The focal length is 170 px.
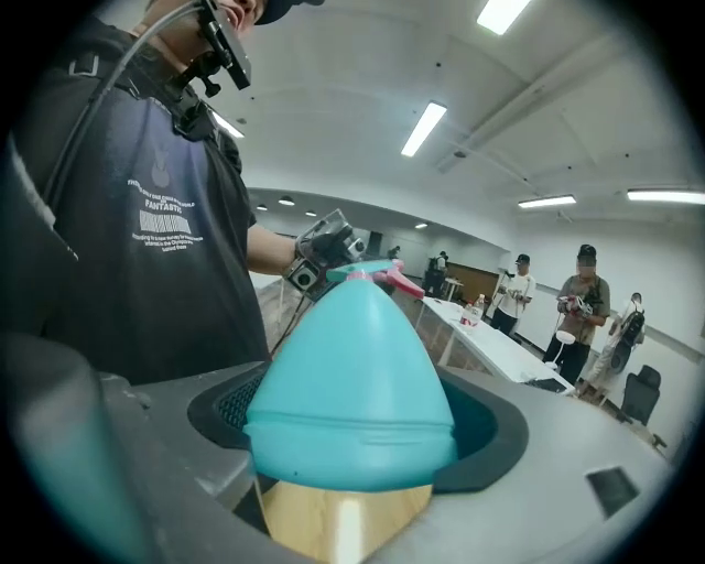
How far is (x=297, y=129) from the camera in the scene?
2.79 m

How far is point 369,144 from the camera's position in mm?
3067

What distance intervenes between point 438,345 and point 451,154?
3.73 meters

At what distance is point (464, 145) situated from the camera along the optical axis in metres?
2.28

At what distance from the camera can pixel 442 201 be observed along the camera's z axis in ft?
11.76

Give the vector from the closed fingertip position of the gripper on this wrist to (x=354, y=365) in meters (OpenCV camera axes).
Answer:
(0.008, -0.023, -0.052)

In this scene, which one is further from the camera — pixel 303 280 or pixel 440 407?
pixel 303 280

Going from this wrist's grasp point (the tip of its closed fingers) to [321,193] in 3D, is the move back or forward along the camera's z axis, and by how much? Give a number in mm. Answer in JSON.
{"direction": "forward", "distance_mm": 3559}

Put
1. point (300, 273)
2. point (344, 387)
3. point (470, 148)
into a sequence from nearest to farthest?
point (344, 387), point (300, 273), point (470, 148)

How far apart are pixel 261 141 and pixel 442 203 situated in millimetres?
4554

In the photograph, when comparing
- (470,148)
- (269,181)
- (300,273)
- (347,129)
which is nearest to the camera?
(300,273)

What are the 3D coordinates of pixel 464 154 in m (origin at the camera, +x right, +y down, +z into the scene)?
(1.708, -1.890, 1.855)

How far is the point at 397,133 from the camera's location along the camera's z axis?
285.7cm

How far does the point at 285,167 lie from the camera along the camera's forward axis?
3.33 metres

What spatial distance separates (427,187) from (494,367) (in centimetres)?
400.8

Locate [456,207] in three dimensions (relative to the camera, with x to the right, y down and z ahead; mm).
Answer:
(2689, -1849, 3614)

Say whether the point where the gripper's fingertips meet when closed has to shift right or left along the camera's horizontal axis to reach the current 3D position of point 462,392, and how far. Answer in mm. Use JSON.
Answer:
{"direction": "right", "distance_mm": 53}

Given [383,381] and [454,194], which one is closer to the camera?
[383,381]

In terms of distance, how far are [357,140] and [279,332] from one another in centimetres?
402.6

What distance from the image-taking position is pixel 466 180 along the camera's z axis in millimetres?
3290

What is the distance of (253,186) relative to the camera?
3522 mm

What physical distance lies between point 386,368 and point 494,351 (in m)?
1.37

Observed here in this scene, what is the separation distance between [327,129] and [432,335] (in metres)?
4.71

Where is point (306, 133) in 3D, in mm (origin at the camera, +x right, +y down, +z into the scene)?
(-954, -3205, 2880)

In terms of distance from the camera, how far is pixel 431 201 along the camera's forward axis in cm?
360.4

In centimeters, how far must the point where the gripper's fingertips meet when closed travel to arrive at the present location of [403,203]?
423.3

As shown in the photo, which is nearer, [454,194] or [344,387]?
[344,387]
